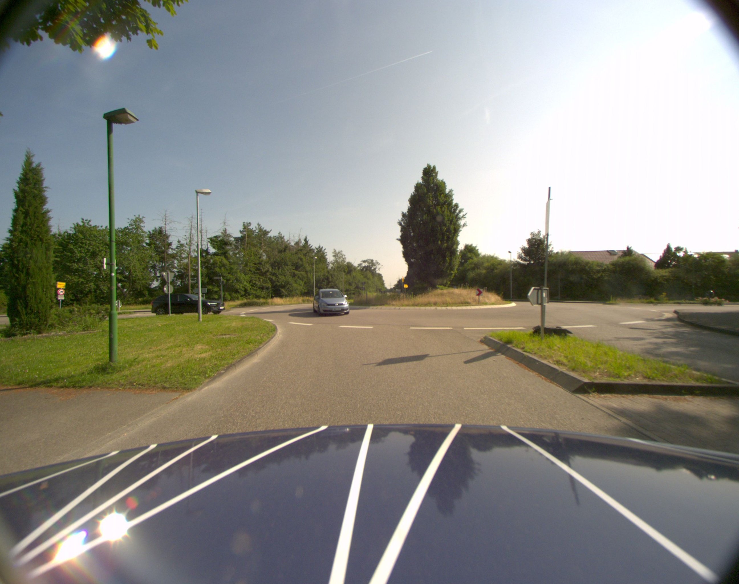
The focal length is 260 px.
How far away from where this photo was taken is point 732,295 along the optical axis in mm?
31071

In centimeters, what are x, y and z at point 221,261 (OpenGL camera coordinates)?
(-2434, 538, -4225)

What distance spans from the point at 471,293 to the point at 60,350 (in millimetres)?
22005

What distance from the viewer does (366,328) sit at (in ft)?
35.7

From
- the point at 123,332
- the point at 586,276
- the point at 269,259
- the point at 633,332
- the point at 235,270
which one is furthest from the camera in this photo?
the point at 269,259

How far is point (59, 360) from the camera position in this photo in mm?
6428

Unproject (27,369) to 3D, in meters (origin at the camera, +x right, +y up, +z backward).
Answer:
(-7.59, -1.66, -5.73)

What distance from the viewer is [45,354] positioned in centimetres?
715

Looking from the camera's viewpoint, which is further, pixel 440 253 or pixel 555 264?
pixel 555 264

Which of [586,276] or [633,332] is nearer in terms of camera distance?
[633,332]

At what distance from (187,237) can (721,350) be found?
57179mm

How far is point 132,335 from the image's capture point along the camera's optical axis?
9768 millimetres

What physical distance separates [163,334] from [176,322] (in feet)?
16.0

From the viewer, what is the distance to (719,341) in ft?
25.3

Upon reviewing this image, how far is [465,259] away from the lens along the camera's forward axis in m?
51.1

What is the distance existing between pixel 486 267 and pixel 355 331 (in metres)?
34.6

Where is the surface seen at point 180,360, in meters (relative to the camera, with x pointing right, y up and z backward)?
(-4.35, -1.49, -5.94)

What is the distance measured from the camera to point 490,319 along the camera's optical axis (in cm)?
1318

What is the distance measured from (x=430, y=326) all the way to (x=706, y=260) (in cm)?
4490

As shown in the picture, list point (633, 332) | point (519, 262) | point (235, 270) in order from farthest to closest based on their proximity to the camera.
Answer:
point (235, 270) → point (519, 262) → point (633, 332)

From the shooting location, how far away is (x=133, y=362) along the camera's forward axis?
5885 millimetres

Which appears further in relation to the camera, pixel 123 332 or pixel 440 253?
pixel 440 253

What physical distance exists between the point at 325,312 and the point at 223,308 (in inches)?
394
